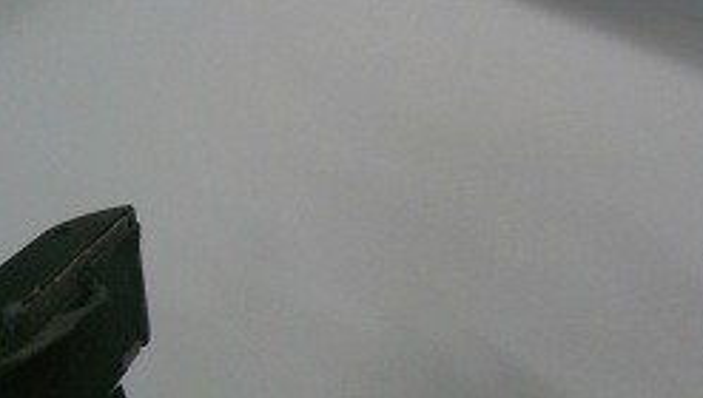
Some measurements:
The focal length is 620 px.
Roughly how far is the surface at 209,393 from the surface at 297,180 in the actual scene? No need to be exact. approx 6 centimeters
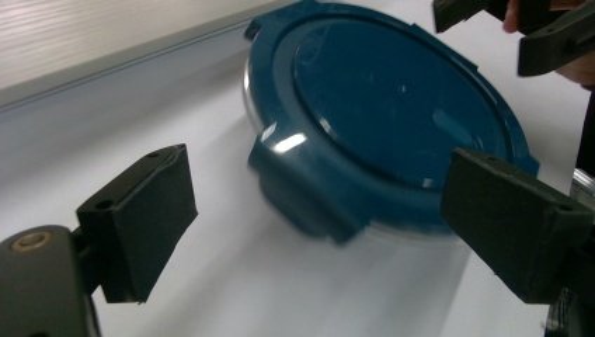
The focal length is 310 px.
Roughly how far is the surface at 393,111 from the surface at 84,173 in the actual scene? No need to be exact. approx 15 centimeters
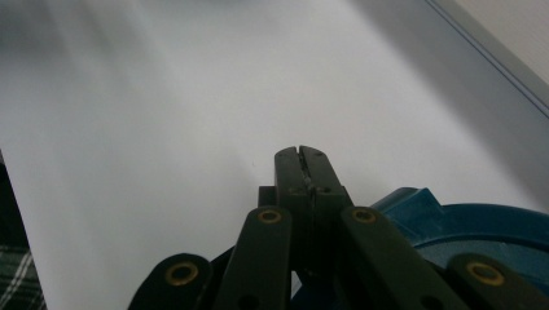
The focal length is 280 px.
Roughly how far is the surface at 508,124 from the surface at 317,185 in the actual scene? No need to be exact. approx 16 centimeters
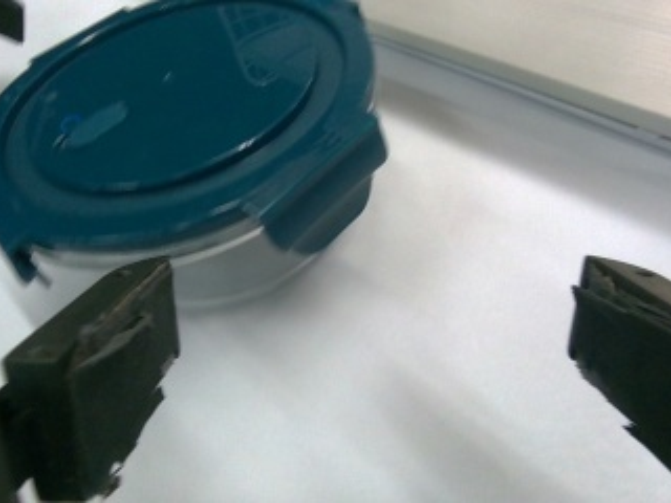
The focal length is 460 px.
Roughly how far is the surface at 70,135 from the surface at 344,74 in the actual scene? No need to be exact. approx 9 centimeters
